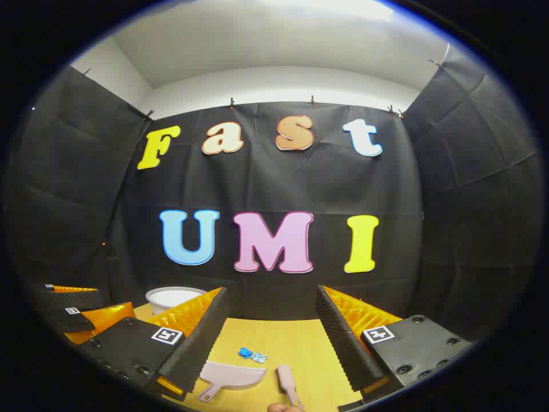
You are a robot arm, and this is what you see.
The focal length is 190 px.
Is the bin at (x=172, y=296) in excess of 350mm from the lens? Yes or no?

Yes

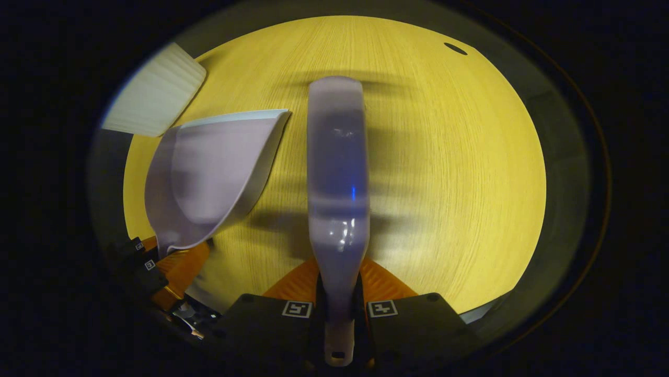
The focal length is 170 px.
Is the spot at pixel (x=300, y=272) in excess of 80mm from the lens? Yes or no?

Yes

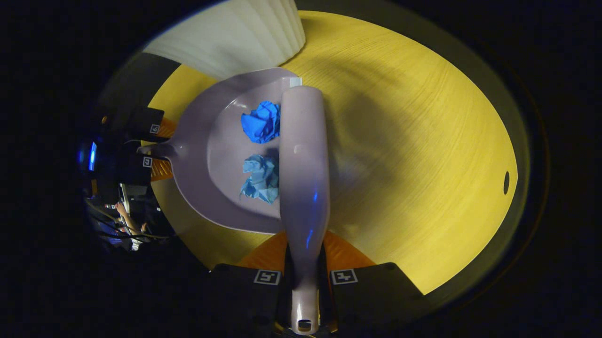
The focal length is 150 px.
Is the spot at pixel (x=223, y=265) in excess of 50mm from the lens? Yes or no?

Yes

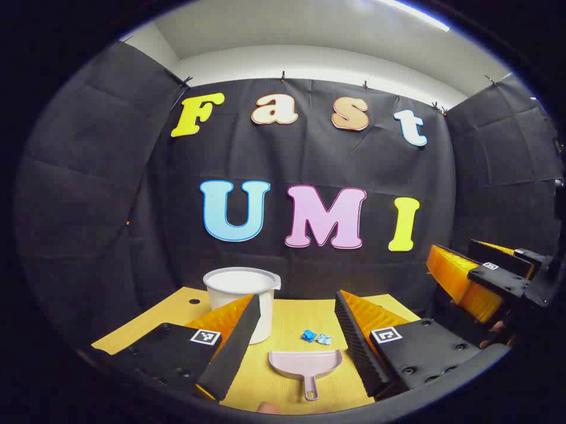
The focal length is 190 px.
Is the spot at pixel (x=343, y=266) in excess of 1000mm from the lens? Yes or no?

No

